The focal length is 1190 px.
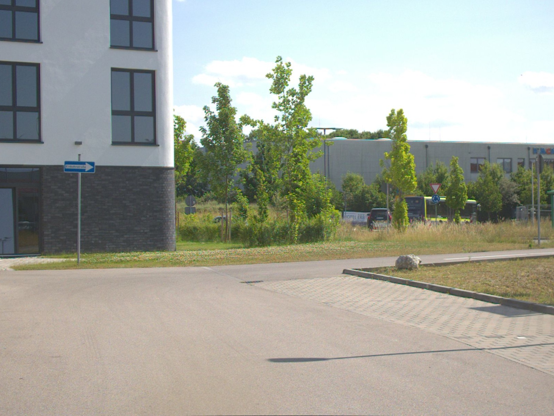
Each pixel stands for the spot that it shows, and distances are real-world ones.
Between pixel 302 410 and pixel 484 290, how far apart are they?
13.9 meters

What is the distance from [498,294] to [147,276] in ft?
30.2

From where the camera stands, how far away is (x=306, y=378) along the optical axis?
35.3 feet

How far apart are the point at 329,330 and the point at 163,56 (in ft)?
85.8

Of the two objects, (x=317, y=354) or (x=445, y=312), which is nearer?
(x=317, y=354)

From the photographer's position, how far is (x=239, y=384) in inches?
404

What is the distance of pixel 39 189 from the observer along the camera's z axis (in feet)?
126

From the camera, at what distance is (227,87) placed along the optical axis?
50076mm

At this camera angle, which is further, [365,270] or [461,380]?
[365,270]

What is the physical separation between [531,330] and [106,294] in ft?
28.8

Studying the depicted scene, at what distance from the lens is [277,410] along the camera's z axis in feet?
29.1

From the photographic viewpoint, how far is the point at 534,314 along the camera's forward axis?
1759 centimetres

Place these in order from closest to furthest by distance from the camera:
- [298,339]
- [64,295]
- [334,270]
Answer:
1. [298,339]
2. [64,295]
3. [334,270]

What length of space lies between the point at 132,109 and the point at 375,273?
1608 centimetres

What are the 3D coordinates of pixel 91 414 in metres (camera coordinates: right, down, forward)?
(-1.36, 1.50, 8.71)

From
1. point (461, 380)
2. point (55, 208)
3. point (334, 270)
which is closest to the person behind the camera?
point (461, 380)

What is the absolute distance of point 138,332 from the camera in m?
14.6

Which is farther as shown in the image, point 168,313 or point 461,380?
point 168,313

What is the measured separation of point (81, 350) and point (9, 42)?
26229 millimetres

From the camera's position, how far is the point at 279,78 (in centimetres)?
4404

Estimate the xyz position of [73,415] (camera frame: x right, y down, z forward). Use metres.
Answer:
(-1.48, 1.50, 8.67)

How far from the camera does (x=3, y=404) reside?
9.10m

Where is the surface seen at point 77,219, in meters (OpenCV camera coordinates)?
(-6.45, 0.38, 38.40)
